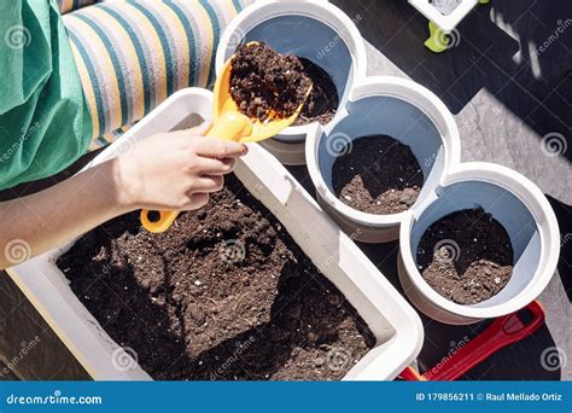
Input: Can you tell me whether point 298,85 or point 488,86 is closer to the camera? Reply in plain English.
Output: Comparing point 298,85 with point 488,86, the nearer to the camera is point 298,85.
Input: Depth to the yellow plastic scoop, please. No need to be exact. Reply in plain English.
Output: The depth of the yellow plastic scoop is 936 millimetres.
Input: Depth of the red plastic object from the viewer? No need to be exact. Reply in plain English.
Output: The red plastic object appears at a camera distance of 1165 millimetres.
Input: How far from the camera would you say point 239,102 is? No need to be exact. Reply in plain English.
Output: Point 239,102 has a depth from the camera of 975 millimetres.
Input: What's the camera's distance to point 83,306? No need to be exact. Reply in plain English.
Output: Looking through the camera, point 83,306 is about 987 millimetres away.
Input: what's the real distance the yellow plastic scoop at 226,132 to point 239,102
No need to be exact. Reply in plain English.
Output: Point 239,102 lies at a distance from the yellow plastic scoop at 226,132 of about 51 millimetres.
